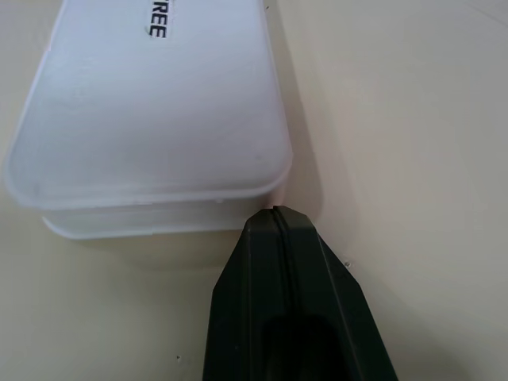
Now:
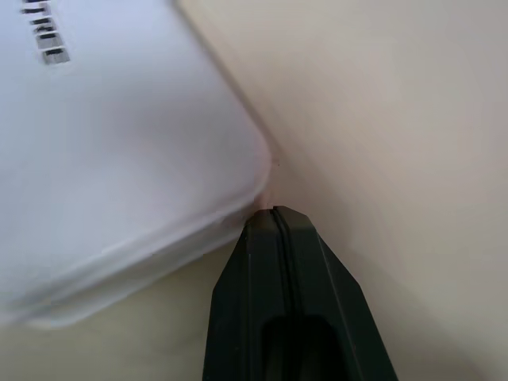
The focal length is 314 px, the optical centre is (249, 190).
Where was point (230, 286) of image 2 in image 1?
on the gripper
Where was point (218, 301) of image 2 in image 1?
on the gripper
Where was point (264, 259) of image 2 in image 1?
on the gripper
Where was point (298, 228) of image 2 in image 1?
on the gripper
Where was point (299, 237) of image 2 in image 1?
on the gripper
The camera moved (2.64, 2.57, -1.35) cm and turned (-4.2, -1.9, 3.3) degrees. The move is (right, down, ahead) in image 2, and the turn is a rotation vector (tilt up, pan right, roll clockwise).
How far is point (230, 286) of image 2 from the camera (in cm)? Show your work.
Same point in image 1: it moves with the camera, so can't triangulate
Depth ≈ 6.5 cm
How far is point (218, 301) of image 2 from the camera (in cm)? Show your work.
Same point in image 1: it moves with the camera, so can't triangulate
Depth ≈ 6.3 cm
